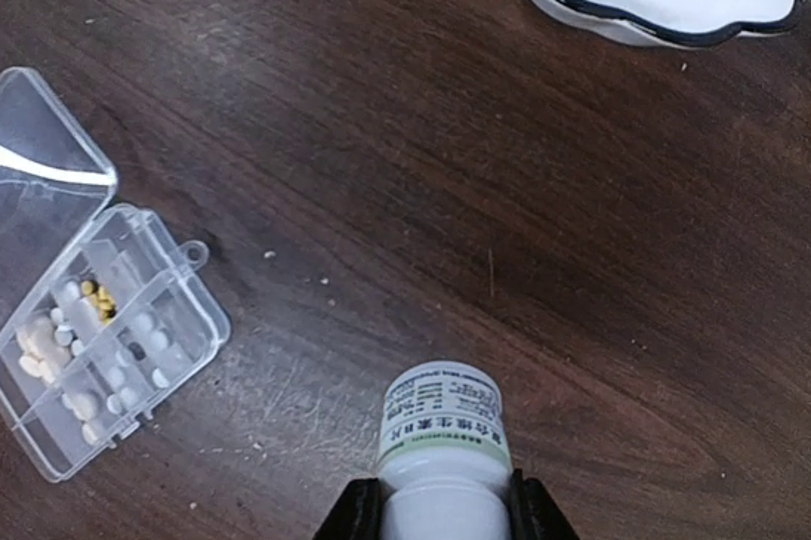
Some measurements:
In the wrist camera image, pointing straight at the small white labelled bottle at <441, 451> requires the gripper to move up.
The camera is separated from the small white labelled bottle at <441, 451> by 8.7 centimeters.
